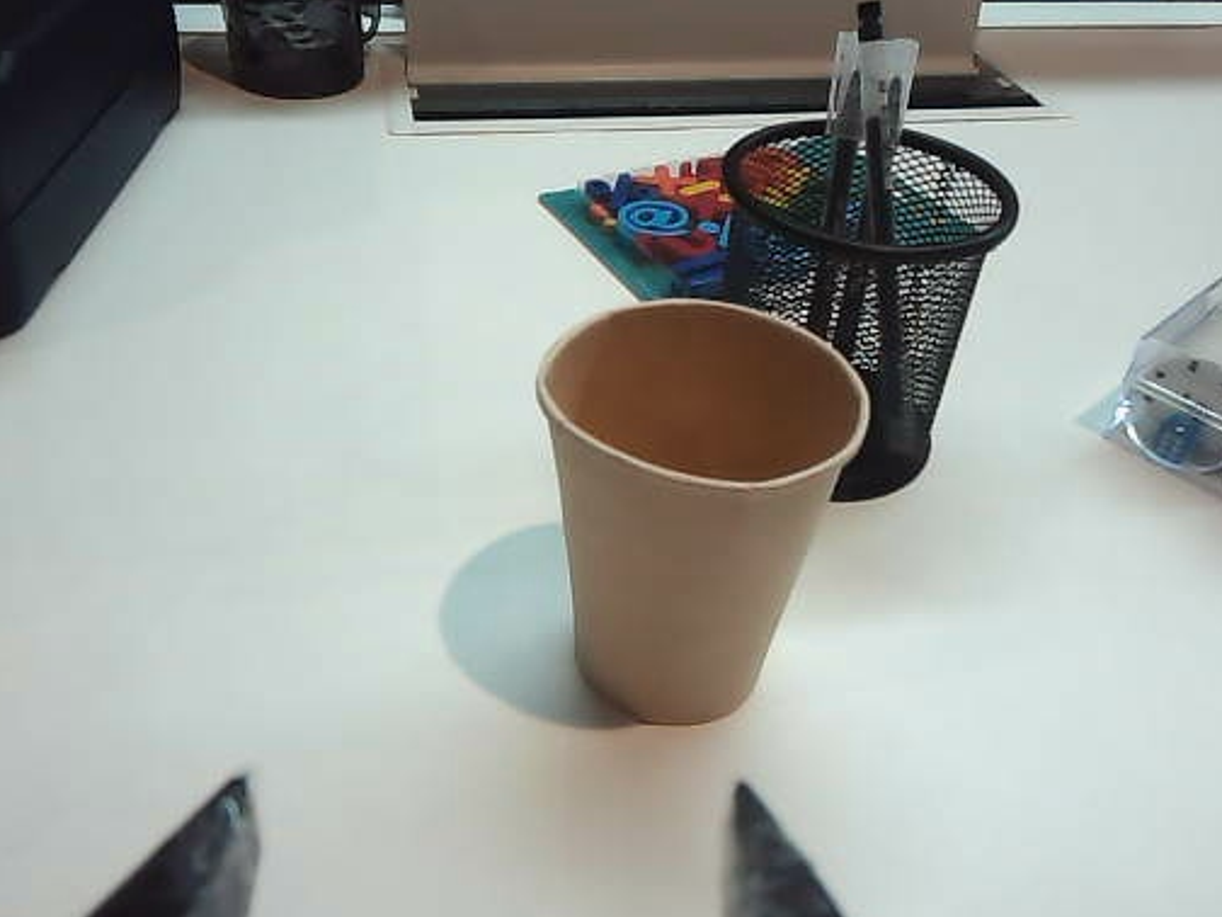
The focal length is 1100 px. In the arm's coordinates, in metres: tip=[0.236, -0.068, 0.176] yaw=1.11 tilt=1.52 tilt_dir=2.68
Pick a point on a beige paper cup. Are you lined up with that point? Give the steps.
Beige paper cup: at (706, 423)
Where the gripper would land if it went straight down: below the image
Offset right in the image ≈ 0.039 m
Offset up in the image ≈ 0.188 m
Image right, in the arm's axes = (cos(yaw), sin(yaw)) = (cos(1.11), sin(1.11)) = (0.445, 0.896)
Image up, in the arm's axes = (-sin(yaw), cos(yaw)) = (-0.896, 0.445)
Move = offset right * image right + offset up * image up = 0.039 * (0.445, 0.896) + 0.188 * (-0.896, 0.445) = (-0.151, 0.119) m
New position = tip + move = (0.236, -0.068) + (-0.151, 0.119) = (0.085, 0.051) m
Length of the move = sqrt((-0.151)^2 + 0.119^2) = 0.192 m
Lined up (within 0.02 m)? 0.192 >= 0.02, so no
